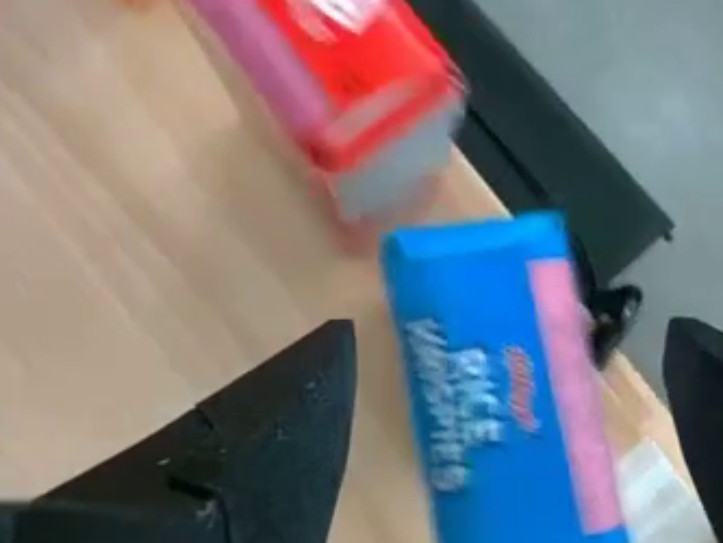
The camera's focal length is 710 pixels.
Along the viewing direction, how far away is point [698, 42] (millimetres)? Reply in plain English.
The depth of point [698, 42] is 1283 mm.
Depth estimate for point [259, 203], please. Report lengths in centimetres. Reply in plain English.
Relative to the camera, point [259, 203] sits at a depth of 27.8 cm.
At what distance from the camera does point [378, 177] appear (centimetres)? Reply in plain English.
Along the camera's viewing axis, point [378, 177] is 17.9 cm out.
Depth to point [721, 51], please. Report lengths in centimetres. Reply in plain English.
The z-distance from the camera to point [721, 51] is 127.6 cm.
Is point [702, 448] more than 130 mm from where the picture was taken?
No
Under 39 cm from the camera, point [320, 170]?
Yes
